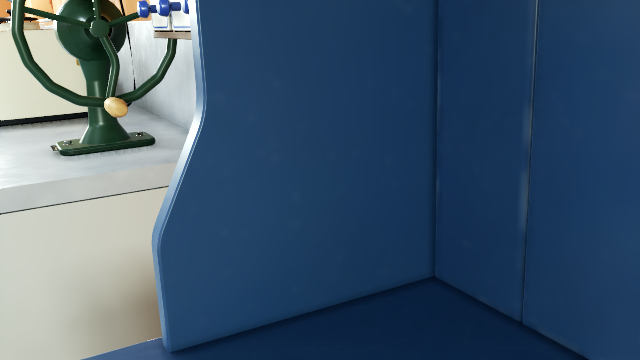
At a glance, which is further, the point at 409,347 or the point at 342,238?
the point at 342,238

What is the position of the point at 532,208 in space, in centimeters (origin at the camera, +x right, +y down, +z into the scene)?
(14.0, 1.9, 40.3)

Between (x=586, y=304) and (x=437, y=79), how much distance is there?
0.640 ft

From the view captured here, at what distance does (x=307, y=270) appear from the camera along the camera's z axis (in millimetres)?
450

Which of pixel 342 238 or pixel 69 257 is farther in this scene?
pixel 69 257

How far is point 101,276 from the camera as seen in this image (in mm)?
860

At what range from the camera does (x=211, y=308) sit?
0.418 metres

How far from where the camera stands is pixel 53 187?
805mm

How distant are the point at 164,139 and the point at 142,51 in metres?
0.386

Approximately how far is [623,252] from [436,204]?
0.546 feet

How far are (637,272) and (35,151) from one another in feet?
3.026

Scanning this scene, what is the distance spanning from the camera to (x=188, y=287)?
0.406 meters

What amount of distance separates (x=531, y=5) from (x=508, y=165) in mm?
105

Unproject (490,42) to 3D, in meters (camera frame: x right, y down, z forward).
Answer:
(0.115, -0.093, 0.413)

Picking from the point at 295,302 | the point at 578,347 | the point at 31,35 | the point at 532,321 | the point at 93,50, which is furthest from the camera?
the point at 31,35

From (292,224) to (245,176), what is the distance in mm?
52

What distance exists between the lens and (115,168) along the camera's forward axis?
0.857 m

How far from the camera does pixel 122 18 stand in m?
0.904

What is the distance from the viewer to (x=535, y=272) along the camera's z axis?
1.345ft

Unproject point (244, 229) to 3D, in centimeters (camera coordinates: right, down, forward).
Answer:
(-5.2, 3.4, 41.7)

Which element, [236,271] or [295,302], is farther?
[295,302]

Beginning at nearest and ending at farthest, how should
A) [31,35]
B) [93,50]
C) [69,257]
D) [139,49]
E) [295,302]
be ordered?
[295,302]
[69,257]
[93,50]
[31,35]
[139,49]

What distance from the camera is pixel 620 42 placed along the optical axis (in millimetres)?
330
